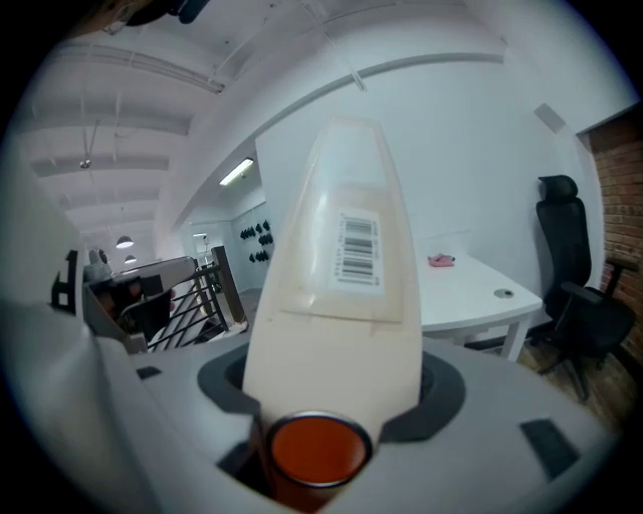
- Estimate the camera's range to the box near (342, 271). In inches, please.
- Roughly 3.0 in.
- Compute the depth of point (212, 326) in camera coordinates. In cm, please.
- 234.8 cm or so.
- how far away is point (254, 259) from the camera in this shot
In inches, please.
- Its depth is about 171.6 in.
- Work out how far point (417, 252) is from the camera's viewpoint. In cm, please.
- 83.7 cm or so.
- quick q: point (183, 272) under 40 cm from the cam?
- Yes
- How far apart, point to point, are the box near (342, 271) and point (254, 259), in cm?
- Close to 478.7 cm.
